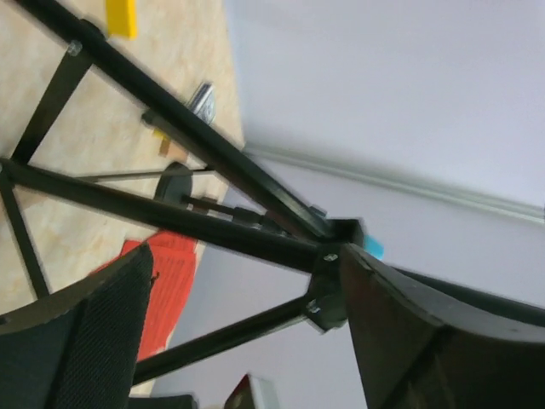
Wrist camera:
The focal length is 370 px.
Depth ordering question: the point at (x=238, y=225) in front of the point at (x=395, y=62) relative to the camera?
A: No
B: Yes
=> B
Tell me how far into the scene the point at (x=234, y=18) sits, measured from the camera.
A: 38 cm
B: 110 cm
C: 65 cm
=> C
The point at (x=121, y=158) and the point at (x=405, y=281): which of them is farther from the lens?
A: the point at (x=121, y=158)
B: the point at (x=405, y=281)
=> A
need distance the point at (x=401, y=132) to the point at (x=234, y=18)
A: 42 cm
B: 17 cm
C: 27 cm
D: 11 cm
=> A
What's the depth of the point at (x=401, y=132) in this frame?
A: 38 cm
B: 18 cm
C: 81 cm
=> C
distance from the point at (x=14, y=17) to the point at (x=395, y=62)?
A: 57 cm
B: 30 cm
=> A
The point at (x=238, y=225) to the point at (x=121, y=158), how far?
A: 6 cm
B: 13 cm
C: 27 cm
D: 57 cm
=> C
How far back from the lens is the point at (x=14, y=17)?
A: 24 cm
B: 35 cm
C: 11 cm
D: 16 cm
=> A
